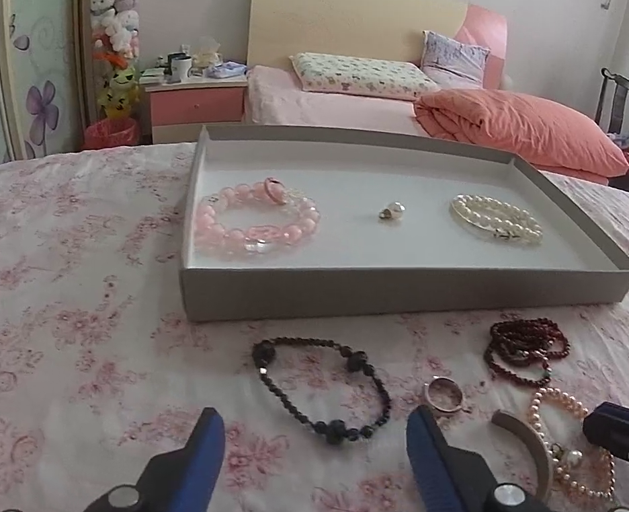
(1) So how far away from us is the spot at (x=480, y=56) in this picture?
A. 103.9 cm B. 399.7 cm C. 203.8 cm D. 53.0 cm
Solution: C
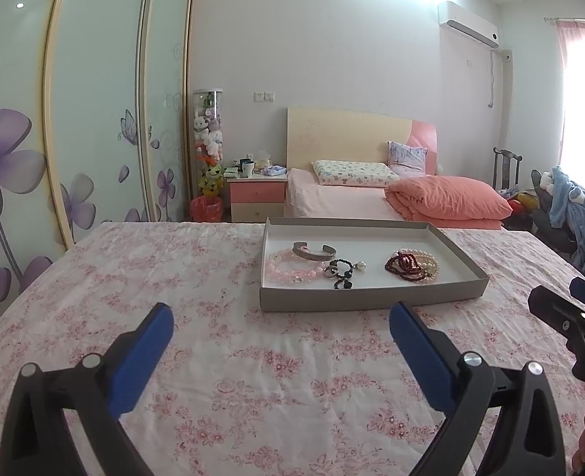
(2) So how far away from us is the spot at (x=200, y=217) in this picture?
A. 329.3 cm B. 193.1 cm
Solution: B
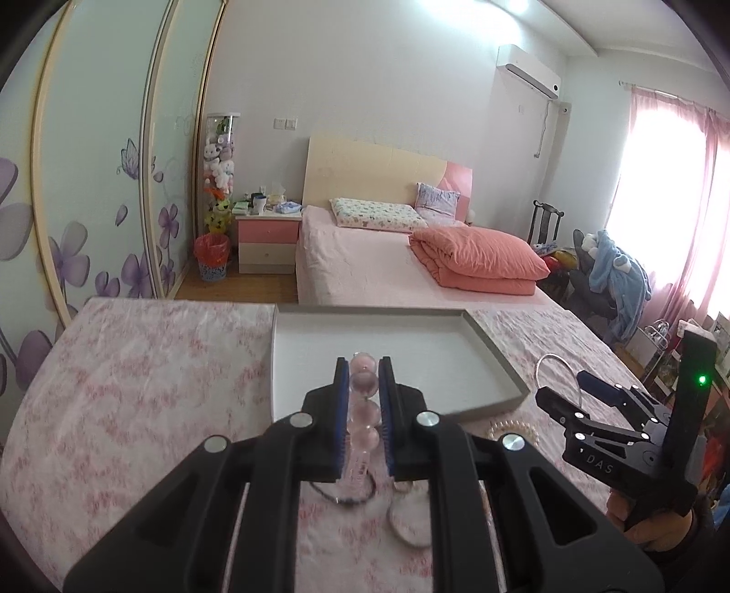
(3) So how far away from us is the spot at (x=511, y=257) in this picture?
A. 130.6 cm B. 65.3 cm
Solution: A
